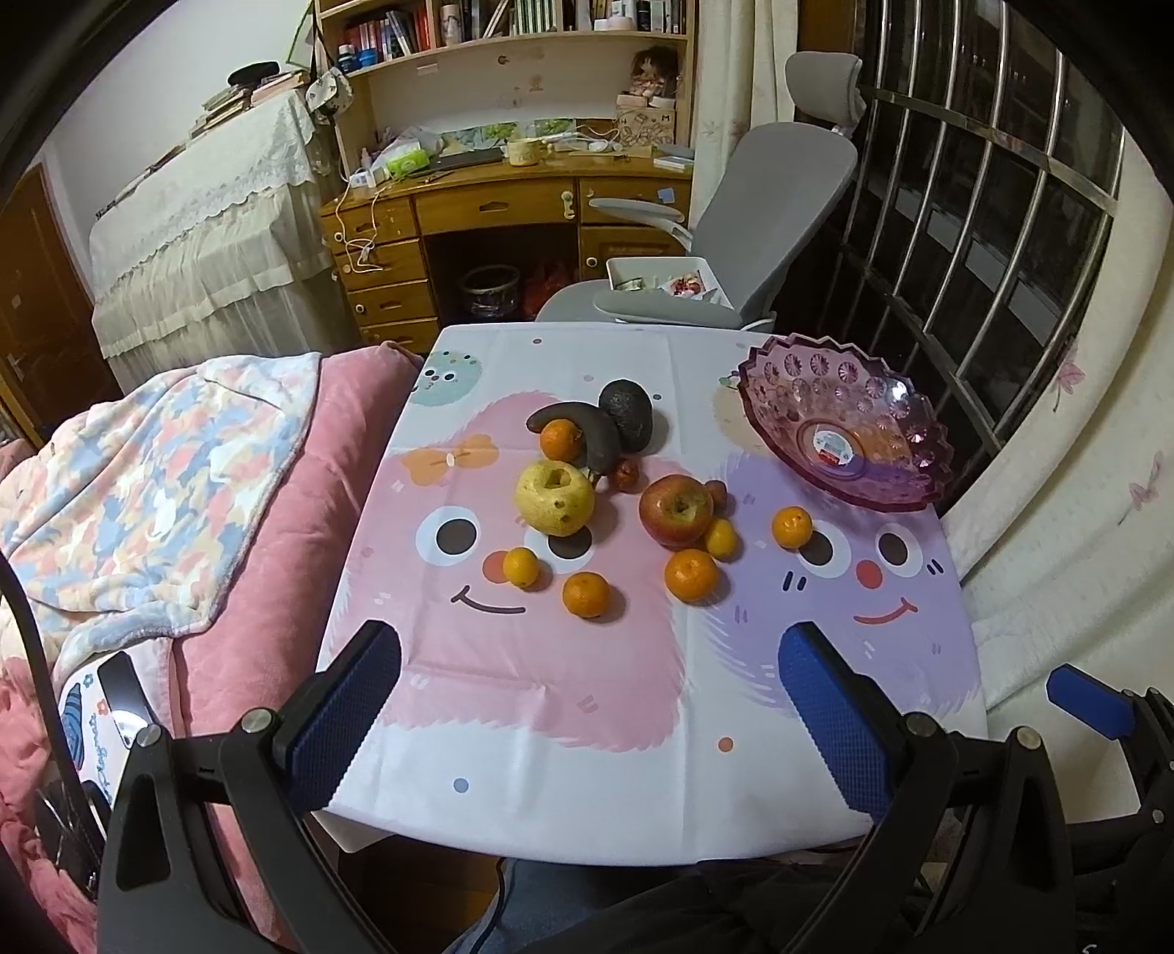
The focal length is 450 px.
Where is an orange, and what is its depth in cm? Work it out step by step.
Position in the image: (690, 575)
Edge pixels: (675, 596), (707, 554)
Apparent size = √((707 - 675)² + (596 - 554)²) = 53 px
Physical size ≈ 4.5 cm
Depth = focal length · physical size / apparent size = 450 · 4.5 / 53 = 38.2 cm
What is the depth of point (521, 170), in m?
1.043
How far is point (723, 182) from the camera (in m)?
0.832
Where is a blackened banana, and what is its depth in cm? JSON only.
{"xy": [587, 434], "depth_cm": 45.2}
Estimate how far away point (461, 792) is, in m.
0.295
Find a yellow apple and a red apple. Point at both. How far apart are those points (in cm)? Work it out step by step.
Yellow apple: pixel (555, 497), depth ≈ 38.8 cm
Red apple: pixel (676, 509), depth ≈ 38.8 cm
Gap in the image plane ≈ 10.5 cm
Depth gap = 38.8 - 38.8 = 0.0 cm
Total distance = √(gap in the image plane² + depth gap²) = √(10.5² + 0.0²) = 10.5 cm
